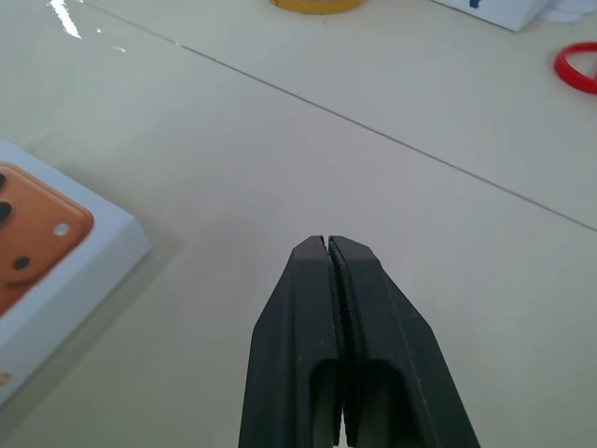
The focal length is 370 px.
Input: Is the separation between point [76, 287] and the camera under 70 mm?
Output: No.
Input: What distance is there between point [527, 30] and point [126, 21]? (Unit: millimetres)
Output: I'd say 379 mm.
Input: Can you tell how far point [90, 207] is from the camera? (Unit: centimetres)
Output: Its depth is about 17.1 cm.
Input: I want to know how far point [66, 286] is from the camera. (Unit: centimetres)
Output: The camera is 15.1 cm from point [66, 286].
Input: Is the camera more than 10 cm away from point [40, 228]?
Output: Yes.
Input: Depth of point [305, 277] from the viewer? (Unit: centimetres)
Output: It's 7.2 cm away.
